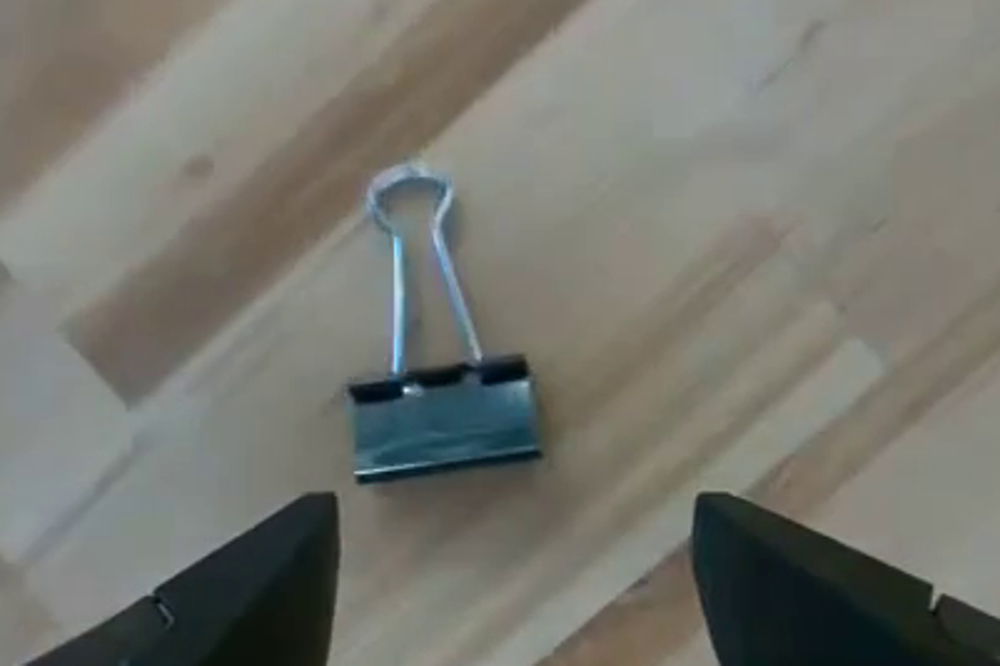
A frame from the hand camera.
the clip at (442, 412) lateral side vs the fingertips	Left.
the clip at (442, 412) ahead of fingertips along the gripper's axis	5.1 cm.
